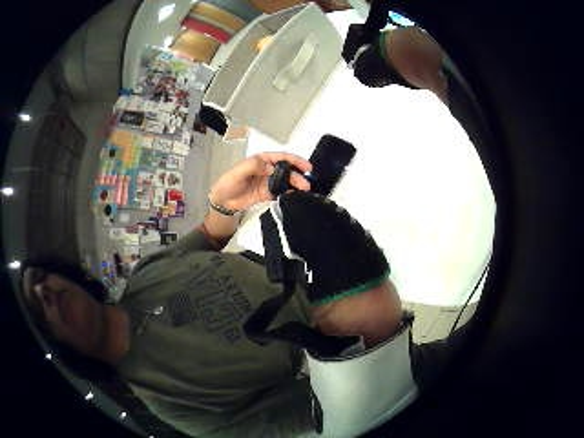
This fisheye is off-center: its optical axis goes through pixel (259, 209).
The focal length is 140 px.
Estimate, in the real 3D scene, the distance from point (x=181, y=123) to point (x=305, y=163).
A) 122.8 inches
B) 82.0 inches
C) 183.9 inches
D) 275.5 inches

A

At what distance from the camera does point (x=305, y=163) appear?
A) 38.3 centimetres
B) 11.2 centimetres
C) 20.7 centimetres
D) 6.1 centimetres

C

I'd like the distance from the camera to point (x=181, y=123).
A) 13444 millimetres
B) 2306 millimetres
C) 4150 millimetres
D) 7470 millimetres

B

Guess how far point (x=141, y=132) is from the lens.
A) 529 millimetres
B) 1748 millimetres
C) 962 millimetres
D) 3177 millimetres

B

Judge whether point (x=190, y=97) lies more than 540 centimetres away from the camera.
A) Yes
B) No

B

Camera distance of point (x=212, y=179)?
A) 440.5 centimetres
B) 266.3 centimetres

B

